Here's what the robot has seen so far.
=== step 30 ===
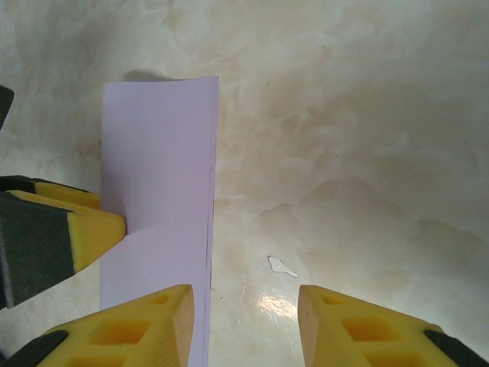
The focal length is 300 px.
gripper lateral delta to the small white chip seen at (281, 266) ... right: 2 cm
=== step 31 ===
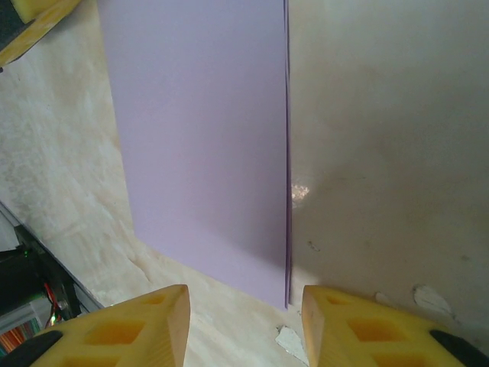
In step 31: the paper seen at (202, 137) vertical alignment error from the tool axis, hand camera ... up: 4 cm
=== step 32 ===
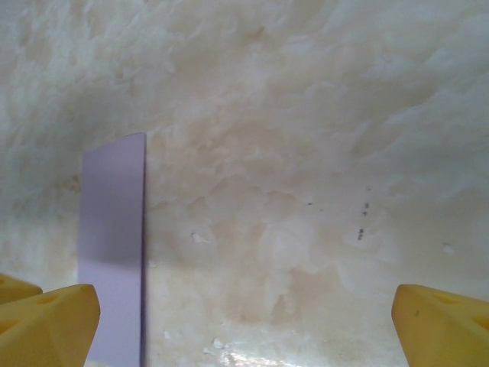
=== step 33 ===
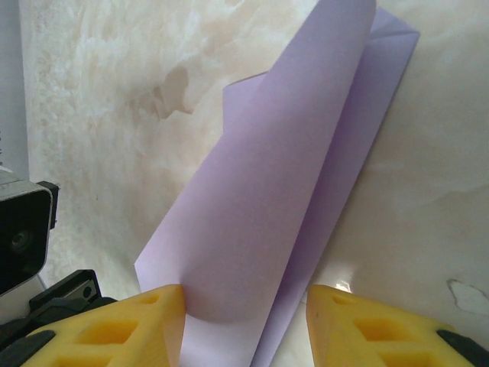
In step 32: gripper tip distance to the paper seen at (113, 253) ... 21 cm
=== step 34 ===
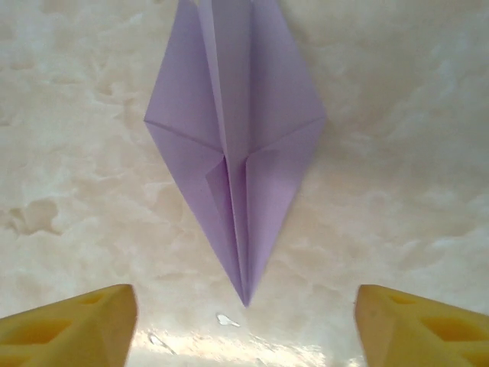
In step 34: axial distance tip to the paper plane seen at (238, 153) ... 13 cm
